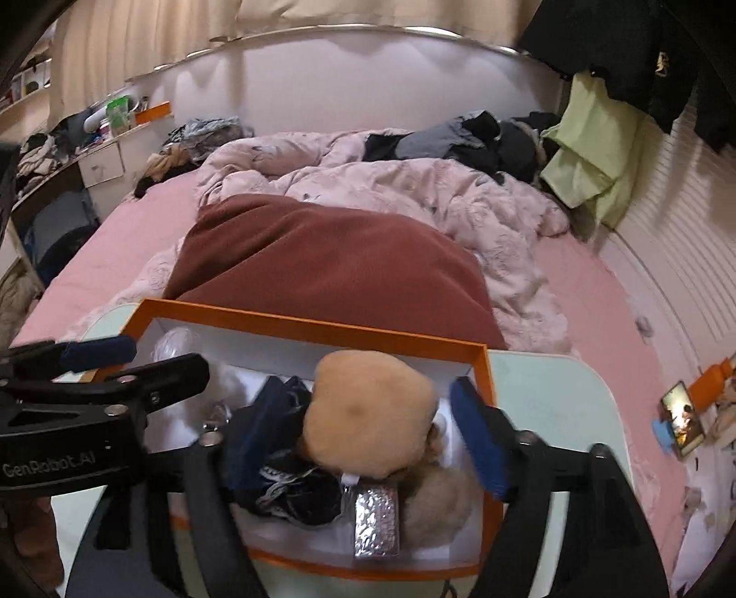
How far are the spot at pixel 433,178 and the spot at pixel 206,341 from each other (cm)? 45
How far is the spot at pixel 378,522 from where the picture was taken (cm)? 9
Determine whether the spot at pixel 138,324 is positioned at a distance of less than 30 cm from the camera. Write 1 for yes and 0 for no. 1
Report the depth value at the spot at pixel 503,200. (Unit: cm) 39
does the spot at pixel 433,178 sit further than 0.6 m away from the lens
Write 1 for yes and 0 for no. 0
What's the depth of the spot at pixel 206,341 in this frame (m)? 0.17
